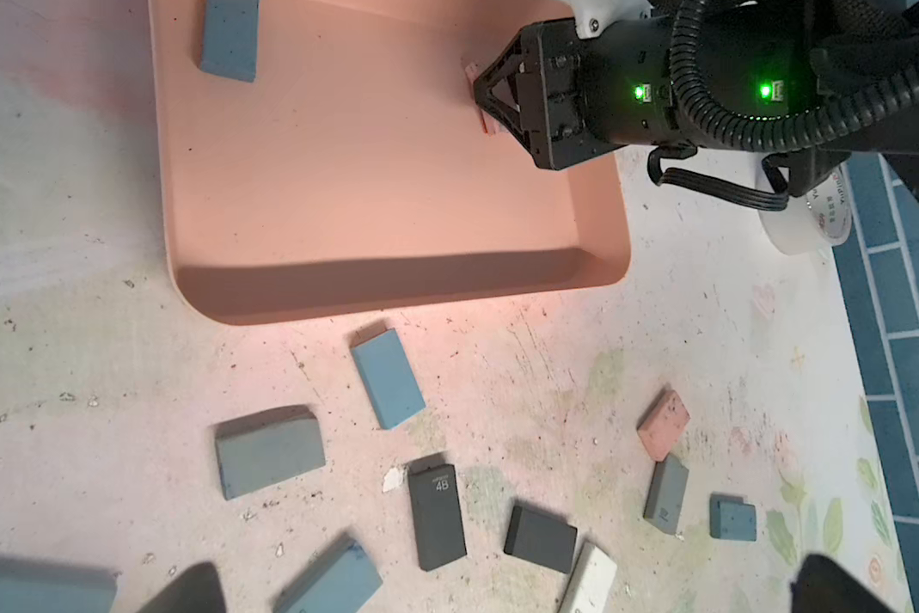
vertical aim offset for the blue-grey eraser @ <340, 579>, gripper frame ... down 6.6 in
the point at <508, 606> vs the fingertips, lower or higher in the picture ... lower
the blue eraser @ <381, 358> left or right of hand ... left
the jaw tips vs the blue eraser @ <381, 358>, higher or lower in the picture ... lower
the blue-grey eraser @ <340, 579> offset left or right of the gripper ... left 3.1 in
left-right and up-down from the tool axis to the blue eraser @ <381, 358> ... left 2.6 in, down 4.0 in
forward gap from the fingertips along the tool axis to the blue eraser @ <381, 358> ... 7.2 in
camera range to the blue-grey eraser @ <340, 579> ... 10.7 in
